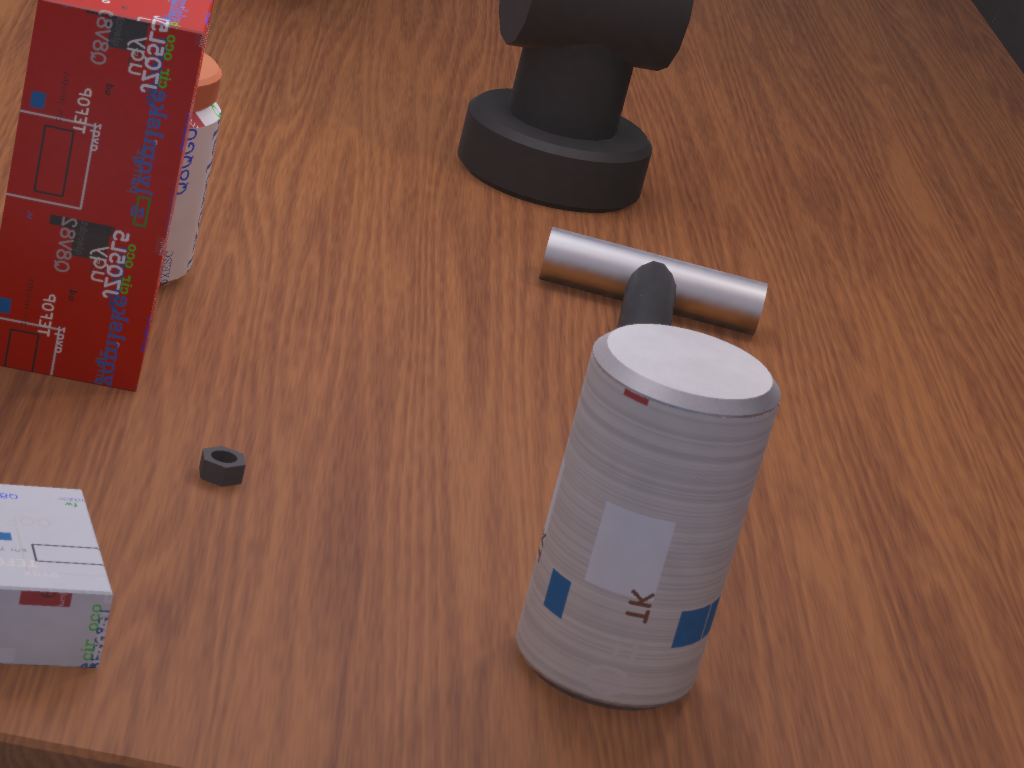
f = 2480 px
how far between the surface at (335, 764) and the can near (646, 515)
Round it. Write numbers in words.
five inches
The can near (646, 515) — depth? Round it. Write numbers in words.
thirty-three inches
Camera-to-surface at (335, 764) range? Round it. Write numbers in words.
thirty-one inches
